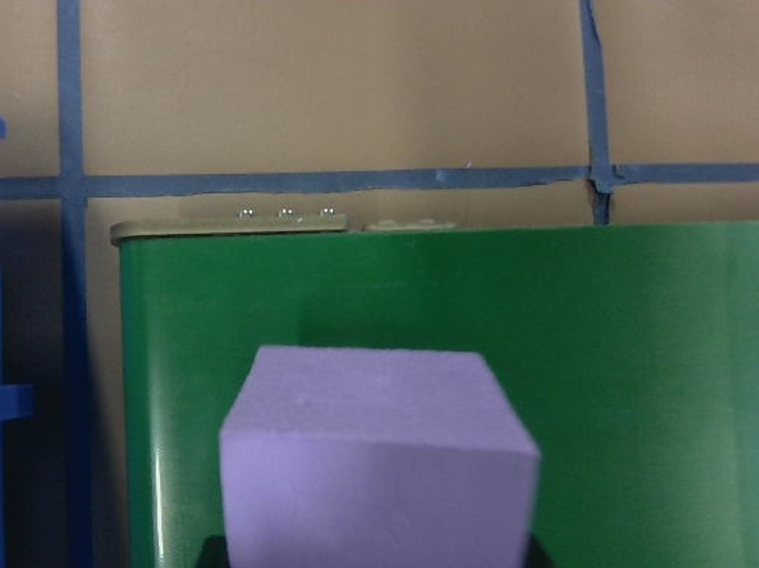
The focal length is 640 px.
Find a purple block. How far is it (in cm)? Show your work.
Location: (379, 469)
Endpoints: (224, 507), (531, 507)
Size in pixels = 531 − 224 = 307 px
Actual size ≈ 5.9 cm
Depth = focal length × actual size ÷ size in pixels = 640 × 5.9 ÷ 307 = 12.3 cm
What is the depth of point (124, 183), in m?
0.288
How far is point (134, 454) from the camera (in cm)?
21.7
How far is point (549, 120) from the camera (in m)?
0.306
